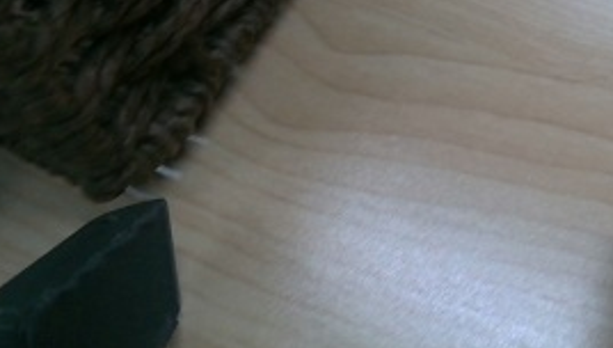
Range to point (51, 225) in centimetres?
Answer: Somewhere near 11.3 cm.
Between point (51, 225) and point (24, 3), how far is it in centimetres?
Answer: They're about 5.5 cm apart.
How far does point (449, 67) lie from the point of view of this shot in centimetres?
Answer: Estimated at 11.8 cm.
